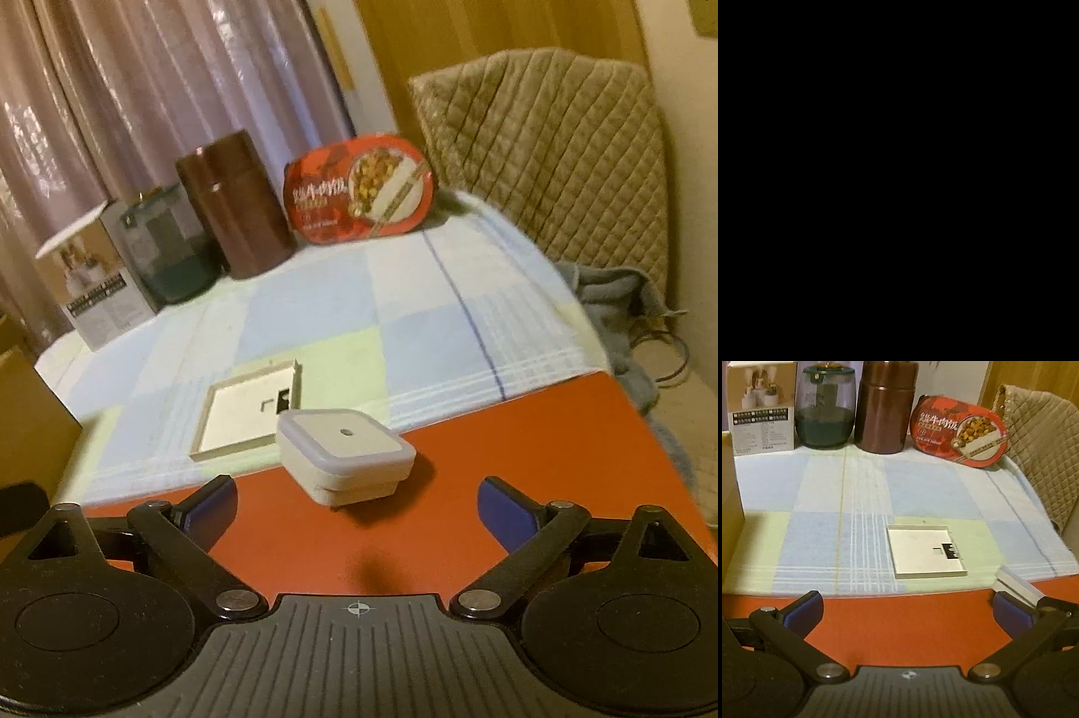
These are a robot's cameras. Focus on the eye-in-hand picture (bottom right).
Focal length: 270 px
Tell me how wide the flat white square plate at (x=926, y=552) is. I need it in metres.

Something like 0.085 metres.

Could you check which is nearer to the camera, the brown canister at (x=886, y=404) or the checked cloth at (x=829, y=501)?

The nearer one is the checked cloth.

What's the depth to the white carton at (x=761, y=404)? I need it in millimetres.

It's about 390 millimetres away.

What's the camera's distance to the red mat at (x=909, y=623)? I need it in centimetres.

Depth: 25.6 centimetres.

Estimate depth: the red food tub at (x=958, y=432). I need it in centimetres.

Roughly 52.6 centimetres from the viewpoint.

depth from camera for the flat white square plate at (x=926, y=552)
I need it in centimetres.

33.7 centimetres from the camera.

